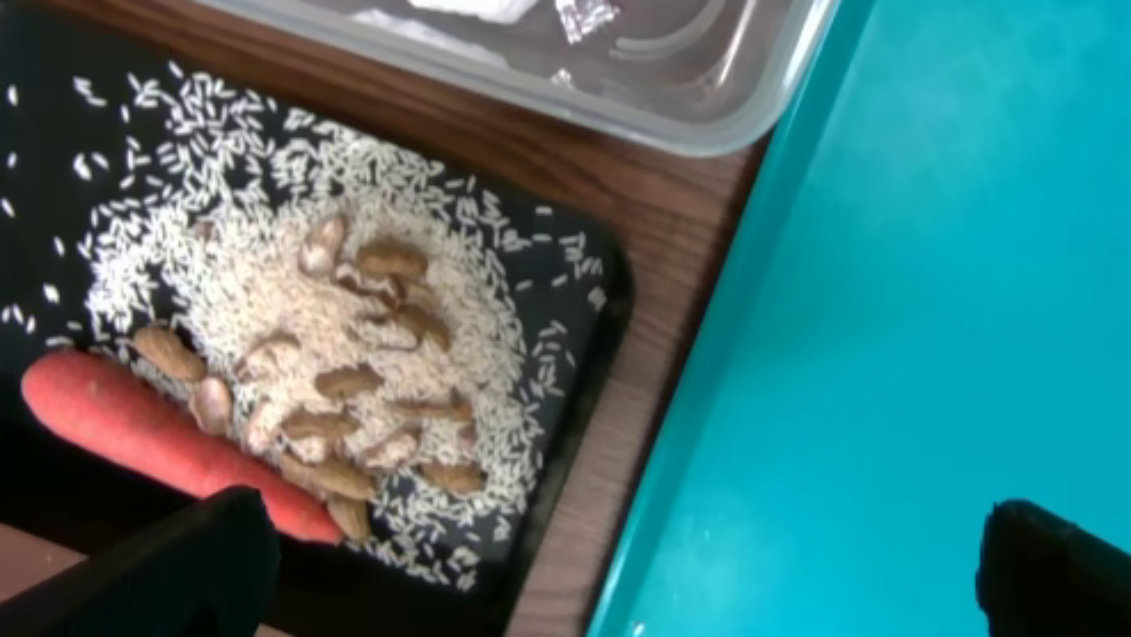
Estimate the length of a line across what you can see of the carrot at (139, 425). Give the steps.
Actual size ≈ 12.8 cm
Opposite edges: (29, 371), (334, 523)
Size in pixels = √((334 - 29)² + (523 - 371)²) = 341 px
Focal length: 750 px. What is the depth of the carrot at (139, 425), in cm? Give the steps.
Distance from the camera = focal length × actual size / size in pixels = 750 × 12.8 / 341 = 28.2 cm
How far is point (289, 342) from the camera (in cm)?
27.8
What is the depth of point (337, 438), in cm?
28.9
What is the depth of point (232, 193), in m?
0.274
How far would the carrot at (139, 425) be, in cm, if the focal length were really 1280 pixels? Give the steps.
Distance from the camera = focal length × actual size / size in pixels = 1280 × 12.8 / 341 = 48.0 cm
